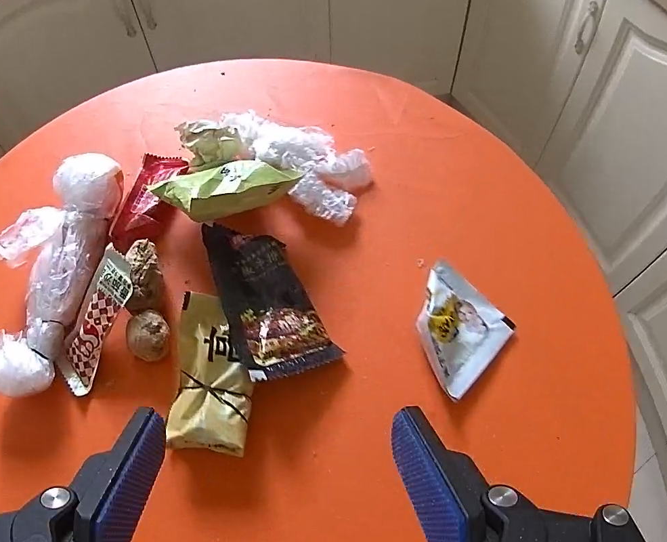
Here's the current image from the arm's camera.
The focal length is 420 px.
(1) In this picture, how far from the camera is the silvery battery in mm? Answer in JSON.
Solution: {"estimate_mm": null}
